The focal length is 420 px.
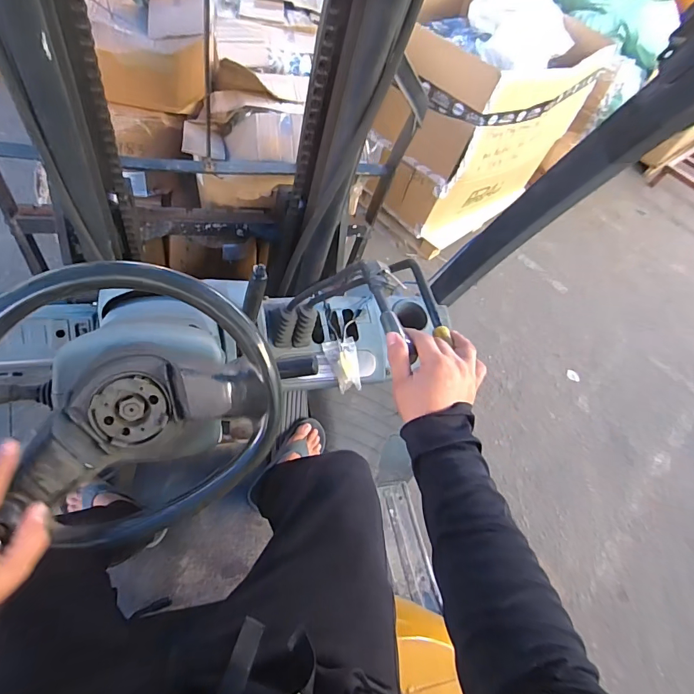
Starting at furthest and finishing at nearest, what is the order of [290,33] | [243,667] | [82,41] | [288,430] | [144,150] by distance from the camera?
[290,33] > [144,150] > [288,430] > [82,41] > [243,667]

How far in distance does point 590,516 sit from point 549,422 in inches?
16.43

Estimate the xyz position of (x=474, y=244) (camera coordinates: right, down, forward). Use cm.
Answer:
(24.7, -20.3, 83.7)

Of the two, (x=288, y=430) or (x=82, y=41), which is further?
(x=288, y=430)

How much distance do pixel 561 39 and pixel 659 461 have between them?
212.1 cm

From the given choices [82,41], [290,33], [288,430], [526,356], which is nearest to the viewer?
[82,41]

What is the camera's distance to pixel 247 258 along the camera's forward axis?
1.619 metres

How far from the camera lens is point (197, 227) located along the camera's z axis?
1.216 m

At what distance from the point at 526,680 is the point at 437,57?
2.124 meters

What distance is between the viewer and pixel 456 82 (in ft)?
5.918

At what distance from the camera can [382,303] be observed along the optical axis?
1.723 ft

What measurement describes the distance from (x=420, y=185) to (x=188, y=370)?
202.3 cm

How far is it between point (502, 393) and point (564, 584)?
0.792m

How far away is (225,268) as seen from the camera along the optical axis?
1.701m

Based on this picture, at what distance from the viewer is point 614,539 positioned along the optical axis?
6.273ft

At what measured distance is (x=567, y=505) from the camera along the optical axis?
1.864 metres

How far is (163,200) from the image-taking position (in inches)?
56.55

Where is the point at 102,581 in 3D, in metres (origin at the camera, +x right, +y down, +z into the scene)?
(-0.351, 0.336, 0.576)

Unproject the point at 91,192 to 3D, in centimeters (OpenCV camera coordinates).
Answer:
(-53.9, -32.6, 83.1)

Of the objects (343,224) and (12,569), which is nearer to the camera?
(12,569)

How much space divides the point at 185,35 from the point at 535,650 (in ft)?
4.917

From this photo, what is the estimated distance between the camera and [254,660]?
436 mm
